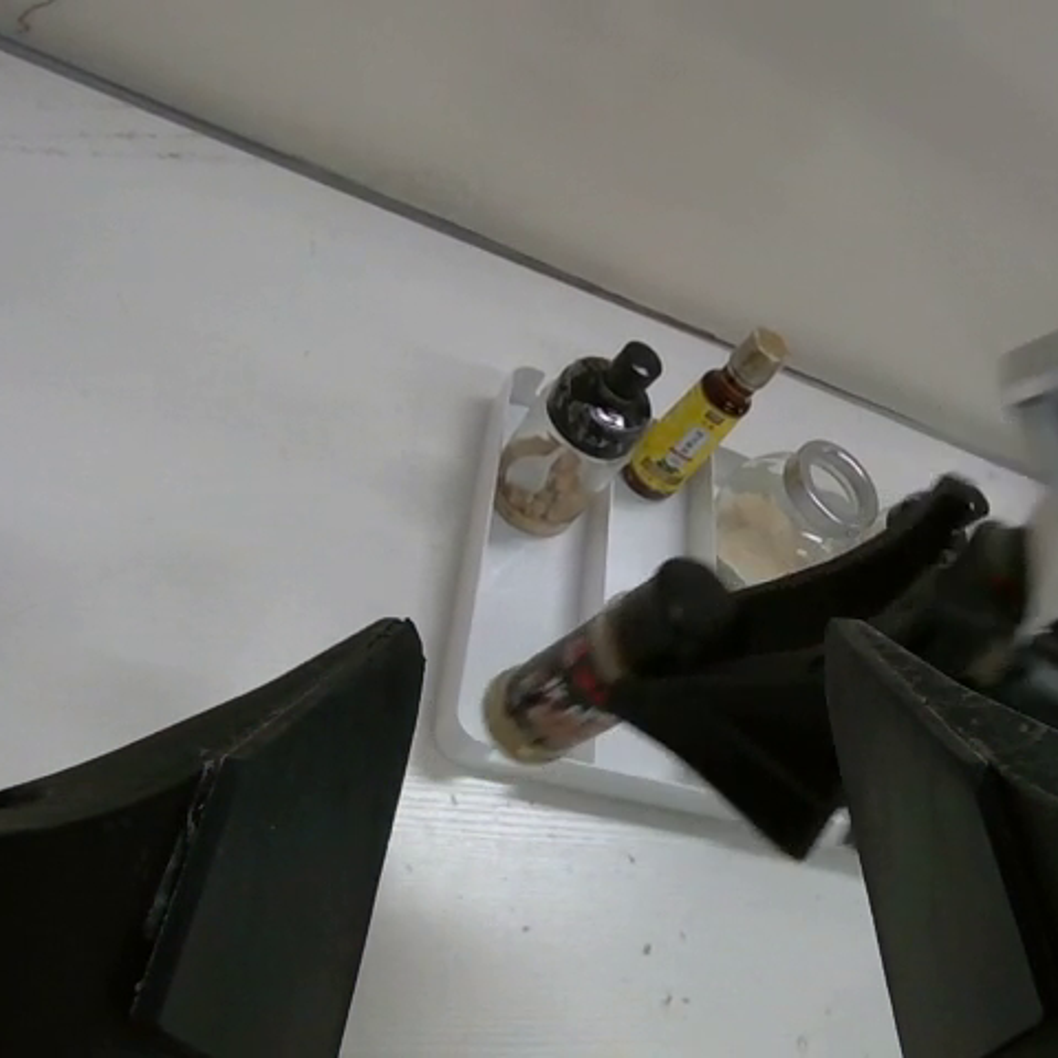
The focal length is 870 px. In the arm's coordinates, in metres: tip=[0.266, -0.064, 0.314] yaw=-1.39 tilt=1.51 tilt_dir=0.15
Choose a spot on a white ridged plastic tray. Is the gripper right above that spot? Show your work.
White ridged plastic tray: at (527, 589)
Going straight down, the gripper lands at: (273, 937)
Error right in the image: about 0.100 m
Error up in the image: about 0.205 m
Image right, in the arm's axes = (cos(yaw), sin(yaw)) = (cos(-1.39), sin(-1.39)) = (0.180, -0.984)
Image up, in the arm's axes = (-sin(yaw), cos(yaw)) = (0.984, 0.180)
Move = error right * image right + error up * image up = 0.100 * (0.180, -0.984) + 0.205 * (0.984, 0.180) = (0.220, -0.062) m
Goal = tip + move = (0.266, -0.064) + (0.220, -0.062) = (0.486, -0.126) m
Length of the move = sqrt(0.220^2 + (-0.062)^2) = 0.229 m
Lined up (within 0.02 m)? 0.229 >= 0.02, so no
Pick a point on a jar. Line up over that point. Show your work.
Jar: at (792, 508)
Going straight down, the gripper lands at: (273, 937)
Error right in the image: about 0.239 m
Error up in the image: about 0.262 m
Image right, in the arm's axes = (cos(yaw), sin(yaw)) = (cos(-1.39), sin(-1.39)) = (0.180, -0.984)
Image up, in the arm's axes = (-sin(yaw), cos(yaw)) = (0.984, 0.180)
Move = error right * image right + error up * image up = 0.239 * (0.180, -0.984) + 0.262 * (0.984, 0.180) = (0.301, -0.188) m
Goal = tip + move = (0.266, -0.064) + (0.301, -0.188) = (0.567, -0.252) m
Length of the move = sqrt(0.301^2 + (-0.188)^2) = 0.355 m
Lined up before the move (within 0.02 m)? 0.355 >= 0.02, so no
